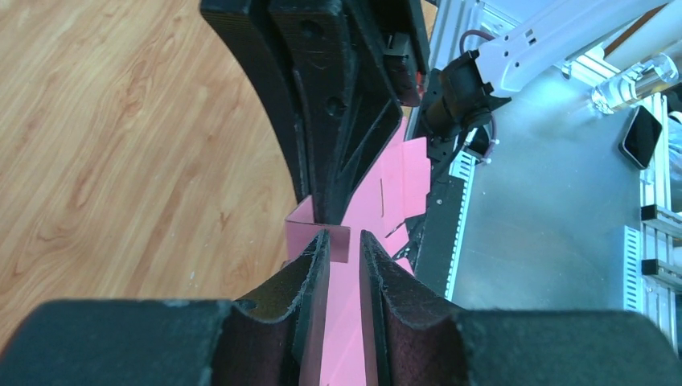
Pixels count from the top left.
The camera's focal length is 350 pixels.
Of the spot at pixel column 383, row 66 and the spot at pixel column 76, row 243, the one in front from the camera's view is the spot at pixel column 383, row 66.
The vector from the spot at pixel column 383, row 66 to the spot at pixel column 475, row 94 has a length of 33 centimetres.
Of the two, the spot at pixel column 656, row 118 and the spot at pixel column 513, row 83, the one nearest the camera is the spot at pixel column 513, row 83.
From the look of it, the spot at pixel column 475, row 94 is 43 centimetres from the camera.
In camera coordinates, the spot at pixel column 50, row 268 has a depth of 37 centimetres.
From the lens, the spot at pixel column 381, row 232 is about 27 centimetres away.
